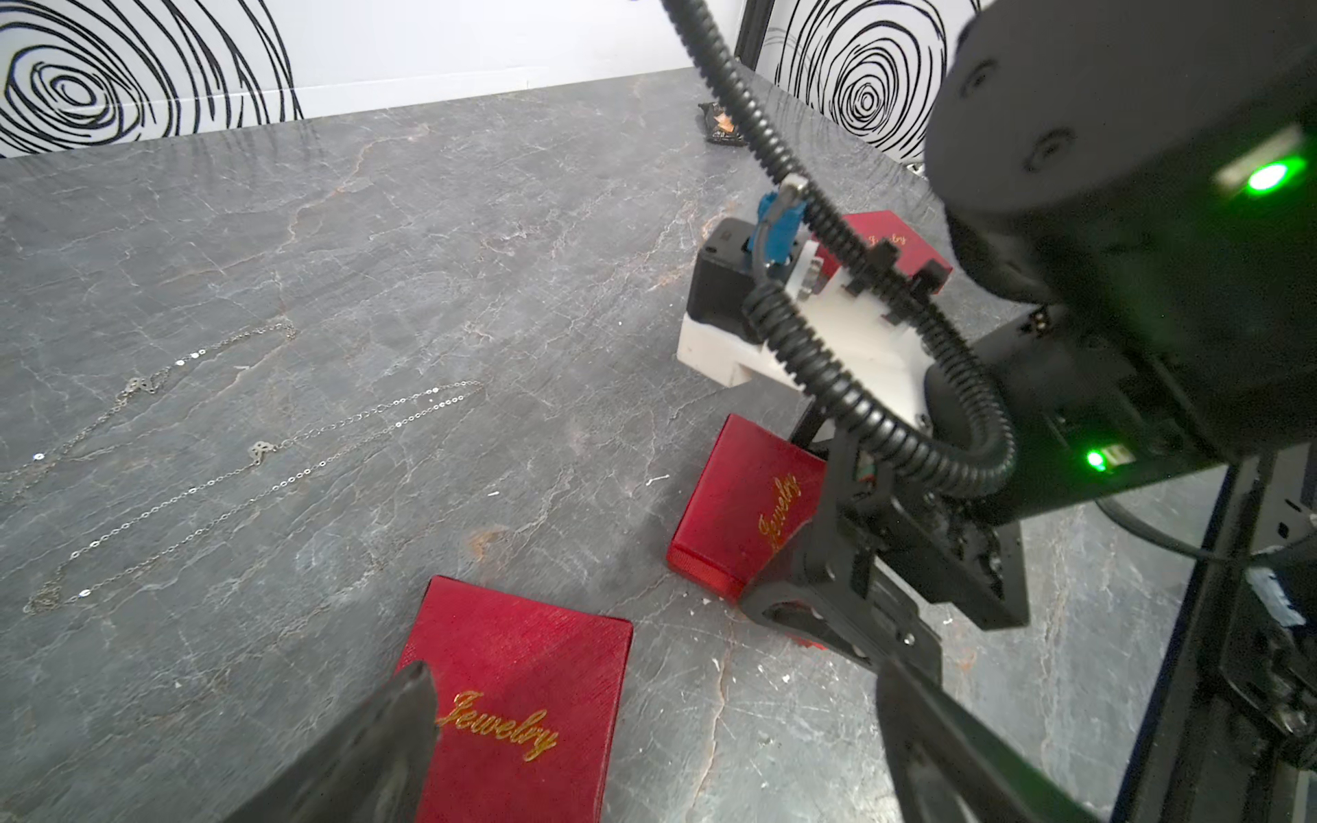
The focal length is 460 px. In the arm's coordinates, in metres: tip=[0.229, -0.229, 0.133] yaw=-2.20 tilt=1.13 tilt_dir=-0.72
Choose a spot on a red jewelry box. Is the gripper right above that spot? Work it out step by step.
Red jewelry box: pixel (528, 664)
Spot straight below the gripper: (604, 727)
Offset right in the image ≈ -0.031 m
Offset up in the image ≈ 0.018 m
Image right, in the arm's axes = (cos(yaw), sin(yaw)) = (cos(-2.20), sin(-2.20)) = (-0.589, -0.808)
Image up, in the arm's axes = (-sin(yaw), cos(yaw)) = (0.808, -0.589)
Move = offset right · image right + offset up · image up = -0.031 · (-0.589, -0.808) + 0.018 · (0.808, -0.589) = (0.033, 0.014) m
Target = tip + move = (0.229, -0.229) + (0.033, 0.014) = (0.262, -0.215) m
Length of the move = √(0.033² + 0.014²) = 0.036 m
Lined up (within 0.02 m)? 0.036 ≥ 0.02, so no
